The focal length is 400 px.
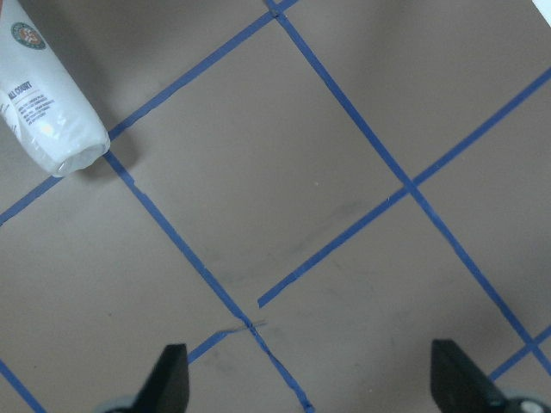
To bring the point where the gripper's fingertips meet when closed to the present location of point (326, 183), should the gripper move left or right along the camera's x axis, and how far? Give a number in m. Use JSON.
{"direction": "right", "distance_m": 0.042}

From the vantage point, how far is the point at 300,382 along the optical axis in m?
0.45

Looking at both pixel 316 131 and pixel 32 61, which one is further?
pixel 316 131

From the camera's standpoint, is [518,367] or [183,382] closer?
[183,382]

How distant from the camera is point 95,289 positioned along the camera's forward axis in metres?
0.43

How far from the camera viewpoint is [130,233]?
1.412 ft

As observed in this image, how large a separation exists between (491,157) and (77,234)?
18.10 inches

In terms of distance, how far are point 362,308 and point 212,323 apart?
0.17 m

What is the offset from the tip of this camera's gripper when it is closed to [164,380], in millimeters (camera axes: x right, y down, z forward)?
(-46, -6, -41)

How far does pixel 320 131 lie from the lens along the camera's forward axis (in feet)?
1.43

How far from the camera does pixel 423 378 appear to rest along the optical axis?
452 mm

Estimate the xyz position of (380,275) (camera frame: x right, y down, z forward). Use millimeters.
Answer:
(116, 76, 445)

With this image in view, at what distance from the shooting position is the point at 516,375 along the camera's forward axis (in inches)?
17.96

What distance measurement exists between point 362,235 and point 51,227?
0.34 metres

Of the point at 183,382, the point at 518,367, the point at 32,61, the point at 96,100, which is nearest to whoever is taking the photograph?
the point at 183,382

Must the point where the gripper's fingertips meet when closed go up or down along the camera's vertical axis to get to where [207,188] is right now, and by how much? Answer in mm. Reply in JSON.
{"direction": "up", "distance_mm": 78}

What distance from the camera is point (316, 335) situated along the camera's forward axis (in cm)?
44.4

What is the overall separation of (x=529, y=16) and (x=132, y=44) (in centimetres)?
43.5

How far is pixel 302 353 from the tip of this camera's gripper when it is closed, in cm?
30.3

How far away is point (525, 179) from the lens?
447 millimetres

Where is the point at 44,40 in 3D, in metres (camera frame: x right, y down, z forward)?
(-0.223, -0.162, 0.383)

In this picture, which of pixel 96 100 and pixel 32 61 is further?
pixel 96 100

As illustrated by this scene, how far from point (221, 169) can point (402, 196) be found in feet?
0.66

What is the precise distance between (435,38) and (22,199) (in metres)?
0.48

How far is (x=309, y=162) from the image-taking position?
43.6cm

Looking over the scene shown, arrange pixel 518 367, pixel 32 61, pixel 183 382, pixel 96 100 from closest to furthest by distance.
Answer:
pixel 183 382 → pixel 32 61 → pixel 96 100 → pixel 518 367

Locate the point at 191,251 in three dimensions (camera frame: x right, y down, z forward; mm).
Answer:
(-92, 48, 434)
